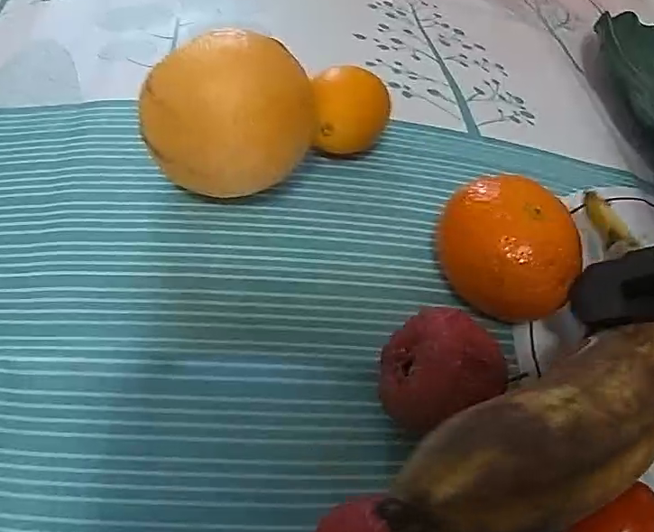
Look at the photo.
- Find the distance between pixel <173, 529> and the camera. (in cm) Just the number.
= 11.7
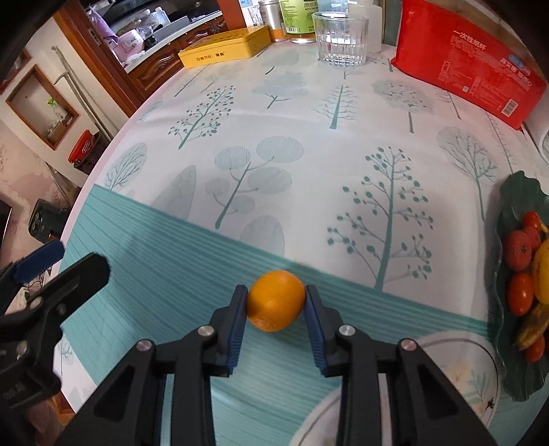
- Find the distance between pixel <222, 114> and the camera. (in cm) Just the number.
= 21.9
